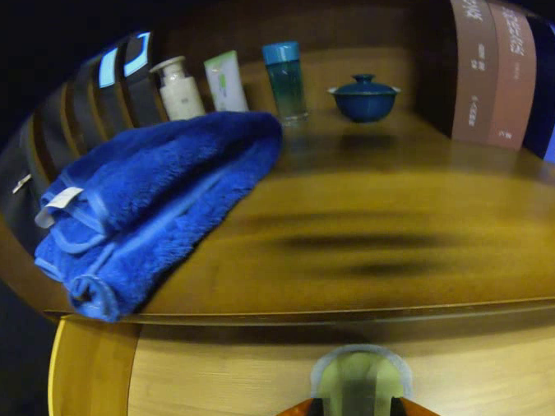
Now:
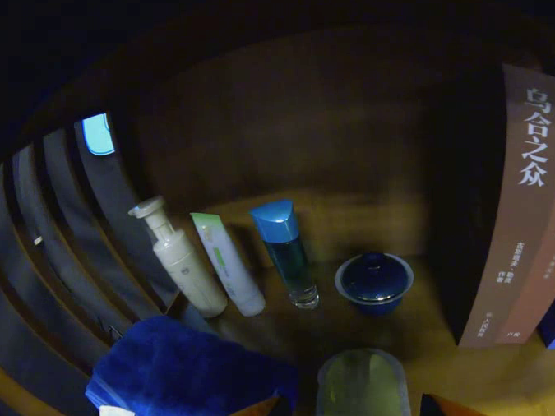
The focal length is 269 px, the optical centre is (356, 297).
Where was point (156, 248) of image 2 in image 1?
[163, 89]
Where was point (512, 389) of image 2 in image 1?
[516, 174]
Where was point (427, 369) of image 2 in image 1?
[419, 150]
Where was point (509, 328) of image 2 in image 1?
[498, 125]
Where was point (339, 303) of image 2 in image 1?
[329, 118]
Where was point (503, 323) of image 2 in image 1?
[491, 116]
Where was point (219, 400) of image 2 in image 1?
[191, 133]
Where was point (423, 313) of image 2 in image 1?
[411, 126]
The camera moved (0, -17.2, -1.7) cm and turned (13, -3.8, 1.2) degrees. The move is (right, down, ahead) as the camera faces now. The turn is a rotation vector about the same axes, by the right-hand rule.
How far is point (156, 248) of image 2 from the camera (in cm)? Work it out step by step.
Same point in image 1: (163, 89)
Lens distortion: too large to triangulate
Estimated depth ≈ 22.8 cm
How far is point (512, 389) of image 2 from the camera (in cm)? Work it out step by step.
Same point in image 1: (516, 174)
Lens distortion: too large to triangulate
Estimated depth ≈ 19.9 cm
